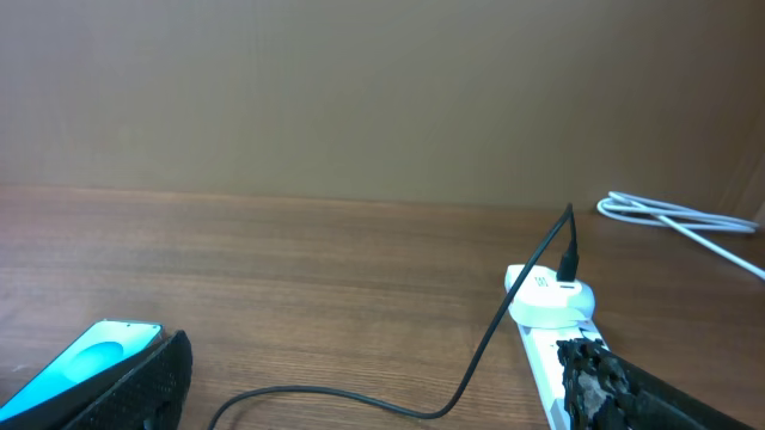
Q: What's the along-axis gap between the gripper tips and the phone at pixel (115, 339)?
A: roughly 0.188 m
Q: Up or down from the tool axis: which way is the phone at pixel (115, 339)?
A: down
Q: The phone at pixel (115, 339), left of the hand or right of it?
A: left
